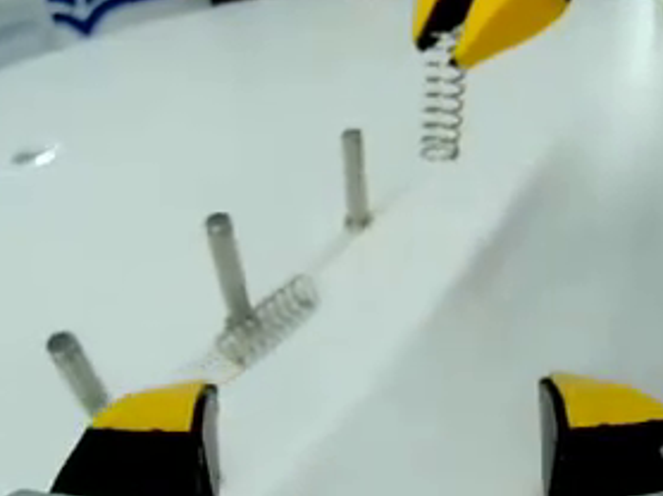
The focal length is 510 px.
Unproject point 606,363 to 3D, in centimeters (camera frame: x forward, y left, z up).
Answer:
(19.2, -11.5, -5.5)

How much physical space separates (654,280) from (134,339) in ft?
0.861

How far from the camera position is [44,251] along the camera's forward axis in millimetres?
291

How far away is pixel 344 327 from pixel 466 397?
6.5 centimetres

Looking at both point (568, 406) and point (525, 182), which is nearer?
point (568, 406)

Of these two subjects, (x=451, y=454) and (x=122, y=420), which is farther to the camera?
(x=451, y=454)

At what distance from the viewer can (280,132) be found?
429 mm

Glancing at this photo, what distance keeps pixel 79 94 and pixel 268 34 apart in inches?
14.12

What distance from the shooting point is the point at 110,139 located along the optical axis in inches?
17.44

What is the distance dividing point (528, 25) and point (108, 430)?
0.578 feet

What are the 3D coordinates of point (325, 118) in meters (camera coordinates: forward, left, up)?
(0.448, 0.006, 0.117)

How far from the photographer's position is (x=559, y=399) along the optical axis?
0.310ft

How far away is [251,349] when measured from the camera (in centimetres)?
22.2

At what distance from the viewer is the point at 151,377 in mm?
209

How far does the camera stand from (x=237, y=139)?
1.373 feet

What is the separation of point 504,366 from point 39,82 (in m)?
0.780

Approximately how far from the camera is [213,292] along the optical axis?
25.6 cm

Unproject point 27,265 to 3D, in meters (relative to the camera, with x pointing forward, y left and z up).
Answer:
(0.278, 0.190, -0.020)

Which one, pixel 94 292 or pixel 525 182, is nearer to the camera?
pixel 94 292

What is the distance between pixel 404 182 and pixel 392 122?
112 millimetres

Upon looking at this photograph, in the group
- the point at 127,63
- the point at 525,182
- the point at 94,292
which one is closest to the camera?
the point at 94,292

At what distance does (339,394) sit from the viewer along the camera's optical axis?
19.9 centimetres

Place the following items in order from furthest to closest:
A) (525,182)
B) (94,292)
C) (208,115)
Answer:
1. (208,115)
2. (525,182)
3. (94,292)
